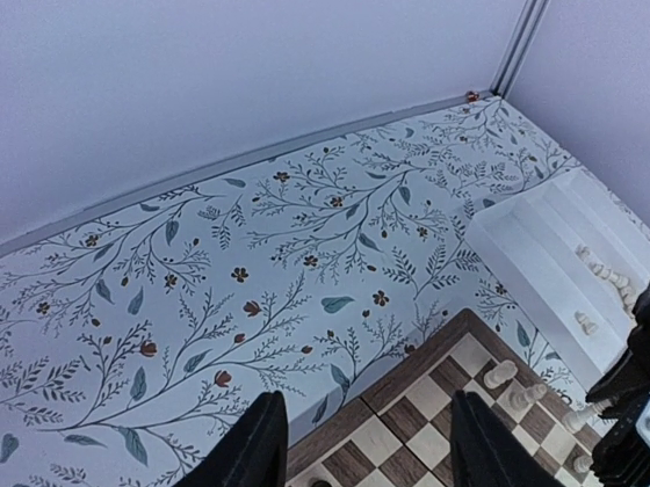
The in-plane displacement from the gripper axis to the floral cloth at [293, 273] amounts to 7.7 cm to the left and 13.7 cm down.
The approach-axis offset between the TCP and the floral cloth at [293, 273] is 26.2 cm.
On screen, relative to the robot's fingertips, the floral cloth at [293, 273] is higher.
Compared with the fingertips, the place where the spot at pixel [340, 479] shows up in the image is lower.
